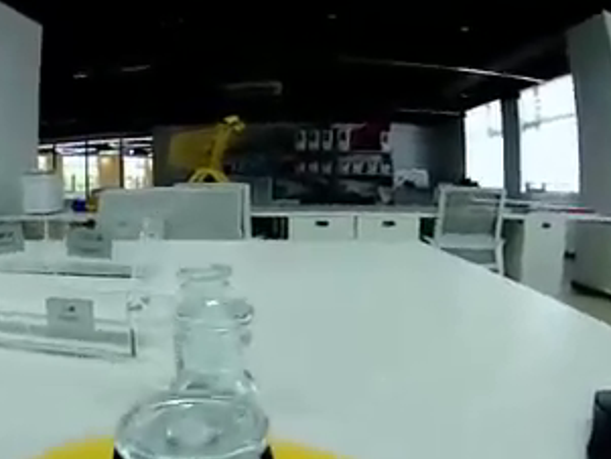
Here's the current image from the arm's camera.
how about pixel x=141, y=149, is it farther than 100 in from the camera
Yes
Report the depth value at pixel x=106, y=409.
Approx. 25.5 cm
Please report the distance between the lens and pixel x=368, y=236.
Approx. 257.4 cm
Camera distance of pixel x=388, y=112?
Approx. 538.7 cm
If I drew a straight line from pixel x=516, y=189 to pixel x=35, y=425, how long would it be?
Approx. 565.0 cm
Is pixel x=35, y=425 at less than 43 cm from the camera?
Yes
